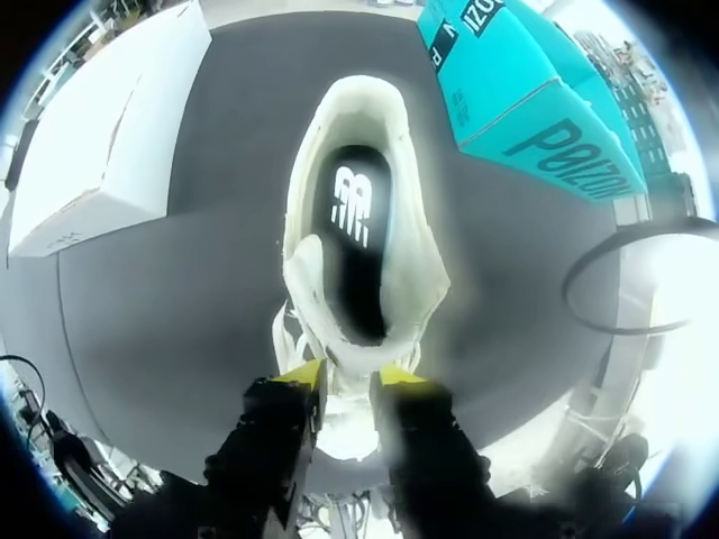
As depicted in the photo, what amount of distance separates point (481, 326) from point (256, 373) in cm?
24.3

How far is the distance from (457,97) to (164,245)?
35.1 centimetres

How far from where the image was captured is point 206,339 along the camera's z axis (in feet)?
0.63

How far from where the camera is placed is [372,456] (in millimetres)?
219

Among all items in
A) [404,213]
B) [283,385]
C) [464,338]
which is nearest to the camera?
[283,385]

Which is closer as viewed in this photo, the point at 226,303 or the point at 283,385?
the point at 283,385

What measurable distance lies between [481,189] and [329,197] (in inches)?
6.84

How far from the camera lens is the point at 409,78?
21.6cm

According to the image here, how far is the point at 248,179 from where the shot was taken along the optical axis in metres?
0.20

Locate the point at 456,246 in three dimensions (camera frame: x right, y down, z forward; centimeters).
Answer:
(10.7, -2.5, 22.7)

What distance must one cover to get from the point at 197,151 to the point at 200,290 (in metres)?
0.14

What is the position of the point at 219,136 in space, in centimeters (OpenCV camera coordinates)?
(-13.6, -13.8, 18.7)

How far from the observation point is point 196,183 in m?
0.19

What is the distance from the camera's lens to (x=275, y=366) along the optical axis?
0.662ft

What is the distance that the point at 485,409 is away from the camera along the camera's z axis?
0.24 metres

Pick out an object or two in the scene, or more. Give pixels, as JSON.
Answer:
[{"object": "shoe tongue", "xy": [343, 387]}]

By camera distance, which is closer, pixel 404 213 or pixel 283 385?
pixel 283 385

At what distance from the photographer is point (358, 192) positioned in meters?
0.19
